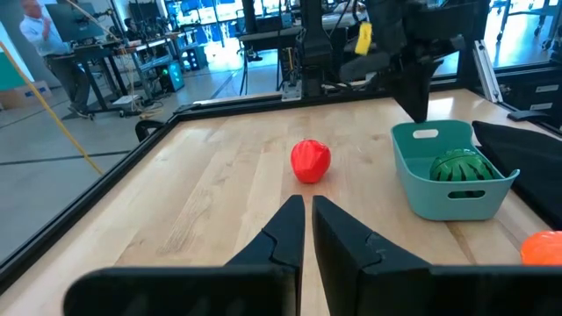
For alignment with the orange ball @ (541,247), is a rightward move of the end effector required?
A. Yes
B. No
A
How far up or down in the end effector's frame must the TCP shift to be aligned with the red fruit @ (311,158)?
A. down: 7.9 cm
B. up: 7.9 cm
A
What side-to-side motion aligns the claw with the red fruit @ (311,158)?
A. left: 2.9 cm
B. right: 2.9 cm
B
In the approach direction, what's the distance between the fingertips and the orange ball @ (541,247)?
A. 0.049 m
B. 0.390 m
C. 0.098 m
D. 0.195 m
C
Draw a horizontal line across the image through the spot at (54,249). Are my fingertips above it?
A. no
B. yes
B
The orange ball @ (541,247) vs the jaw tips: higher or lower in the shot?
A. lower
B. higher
A
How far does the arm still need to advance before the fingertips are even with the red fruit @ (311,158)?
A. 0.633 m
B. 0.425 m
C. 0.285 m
C
